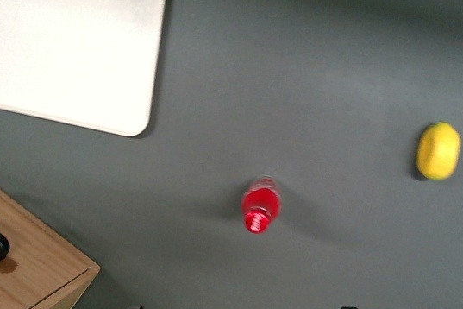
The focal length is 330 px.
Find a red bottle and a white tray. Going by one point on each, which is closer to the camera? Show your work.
Red bottle: pixel (260, 205), depth: about 40.8 cm
White tray: pixel (65, 52), depth: about 53.3 cm
Comparison: 40.8 < 53.3
Closer: red bottle
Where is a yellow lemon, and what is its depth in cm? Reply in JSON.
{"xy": [437, 152], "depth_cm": 47.9}
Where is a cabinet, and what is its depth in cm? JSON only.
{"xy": [22, 278], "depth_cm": 47.7}
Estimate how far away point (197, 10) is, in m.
0.507
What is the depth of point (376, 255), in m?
0.570
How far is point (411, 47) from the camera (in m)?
0.497
